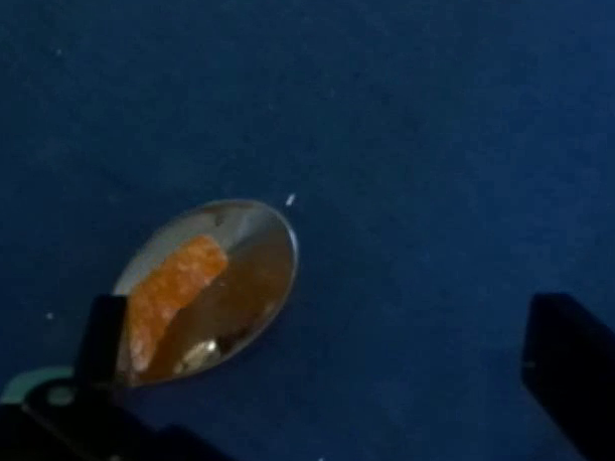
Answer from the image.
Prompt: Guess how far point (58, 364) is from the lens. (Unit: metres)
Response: about 0.177 m

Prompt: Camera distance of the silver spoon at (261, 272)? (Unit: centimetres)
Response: about 17.7 cm

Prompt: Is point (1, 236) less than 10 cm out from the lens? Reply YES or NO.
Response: NO

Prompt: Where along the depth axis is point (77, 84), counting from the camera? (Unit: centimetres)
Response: about 17.5 cm

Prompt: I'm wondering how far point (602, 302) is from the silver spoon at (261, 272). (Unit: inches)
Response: about 3.4 in

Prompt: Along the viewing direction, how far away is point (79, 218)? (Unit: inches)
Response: about 6.9 in

